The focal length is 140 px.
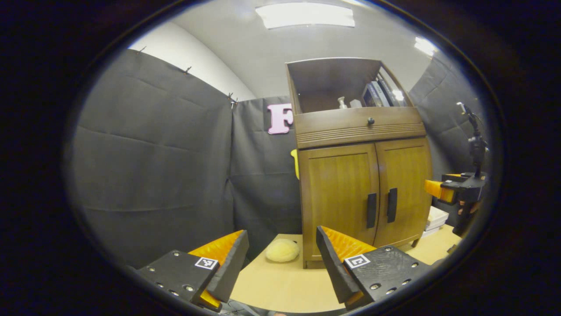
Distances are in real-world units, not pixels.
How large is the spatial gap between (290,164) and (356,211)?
21.10 inches

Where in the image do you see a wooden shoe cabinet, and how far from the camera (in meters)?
[359,193], 0.351 meters

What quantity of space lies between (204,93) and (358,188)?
943mm

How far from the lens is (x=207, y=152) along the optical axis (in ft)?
2.344

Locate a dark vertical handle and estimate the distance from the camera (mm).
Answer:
(391, 205), 288 mm

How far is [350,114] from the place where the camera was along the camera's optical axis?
0.387 m

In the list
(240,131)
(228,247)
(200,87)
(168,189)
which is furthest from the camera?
(240,131)

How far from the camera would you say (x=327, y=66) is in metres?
0.516

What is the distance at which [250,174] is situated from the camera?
0.877m

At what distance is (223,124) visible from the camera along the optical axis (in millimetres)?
860

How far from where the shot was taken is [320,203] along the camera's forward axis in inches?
15.03

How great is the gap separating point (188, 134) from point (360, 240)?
2.904ft

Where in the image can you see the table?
(281,285)

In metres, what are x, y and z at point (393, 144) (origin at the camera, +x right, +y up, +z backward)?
(0.343, 0.054, -0.318)

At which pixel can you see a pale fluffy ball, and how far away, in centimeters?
[282,250], 48.5 centimeters

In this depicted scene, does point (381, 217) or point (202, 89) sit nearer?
point (381, 217)

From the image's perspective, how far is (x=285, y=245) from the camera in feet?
1.676

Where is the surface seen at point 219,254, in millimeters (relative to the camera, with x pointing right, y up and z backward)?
(-45, -78, -74)

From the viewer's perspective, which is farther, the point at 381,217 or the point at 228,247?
the point at 381,217

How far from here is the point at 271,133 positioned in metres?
0.885

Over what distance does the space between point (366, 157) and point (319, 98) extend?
488 millimetres
